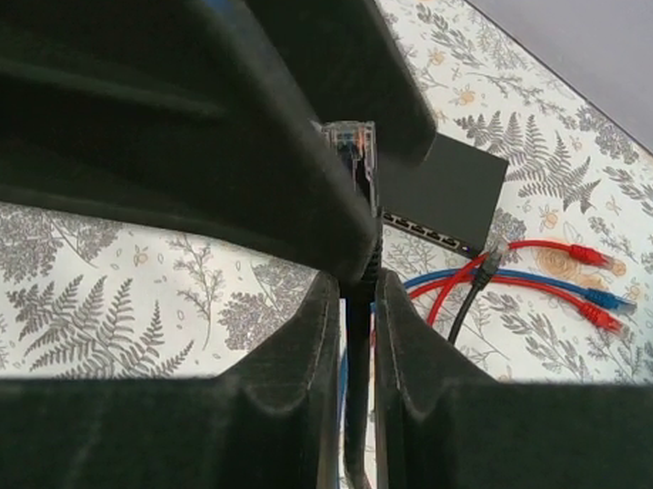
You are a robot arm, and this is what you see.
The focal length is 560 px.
Q: Now find how far the spot at pixel (x=140, y=287) is from the spot at pixel (x=120, y=348). Report lengths in inches. A rough figure will do. Return JSON.
A: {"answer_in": 2}
Q: How far is the spot at pixel (x=140, y=287) from me, looking through this camera? Report lengths in inches. A rough figure will do. Return JSON.
A: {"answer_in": 18}
Q: how far apart the spot at pixel (x=584, y=263) and the spot at pixel (x=299, y=323)
Report lengths in inches. A rough figure will do. Return JSON.
A: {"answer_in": 18}
